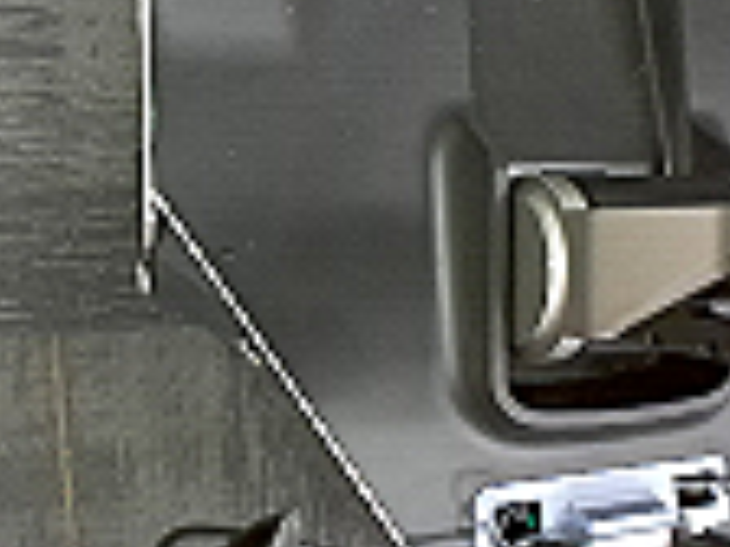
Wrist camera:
**Question:** Note to self: check how much farther the point at (22, 452) is from the camera than the point at (642, 406). Report lengths in metres. Format: JSON
**Answer:** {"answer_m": 0.206}

**Question:** dist the point at (518, 140) to the point at (22, 452), in metres? Format: JSON
**Answer:** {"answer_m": 0.604}

**Question:** Judge whether the point at (87, 48) lies more than 0.3 meters away from the camera. Format: JSON
**Answer:** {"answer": true}

**Question:** Of the point at (153, 16) and the point at (518, 140), which one is farther from the camera? Format: JSON
**Answer:** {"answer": "point at (518, 140)"}

**Question:** The point at (413, 478) is how far from the camera, in metres? Format: JSON
**Answer:** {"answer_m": 0.404}

